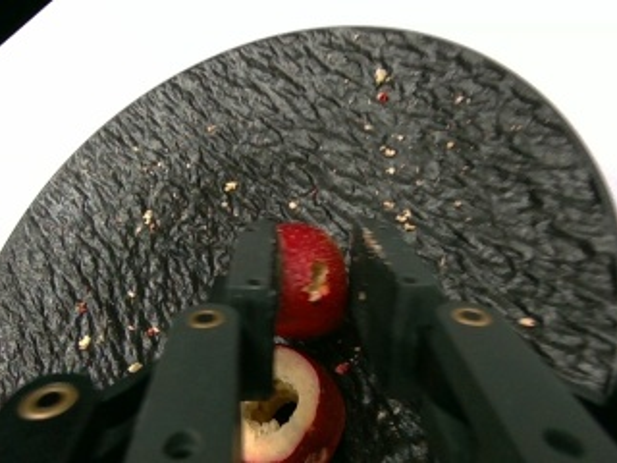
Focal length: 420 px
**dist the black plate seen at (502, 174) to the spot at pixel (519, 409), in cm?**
8.0 centimeters

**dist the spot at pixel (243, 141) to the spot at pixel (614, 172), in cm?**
12.4 centimeters

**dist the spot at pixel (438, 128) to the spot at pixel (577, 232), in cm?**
5.2 centimeters

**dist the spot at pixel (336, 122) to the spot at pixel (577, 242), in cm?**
8.8 centimeters

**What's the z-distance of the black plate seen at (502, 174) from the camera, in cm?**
11.6 centimeters

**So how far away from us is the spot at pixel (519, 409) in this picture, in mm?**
49 millimeters

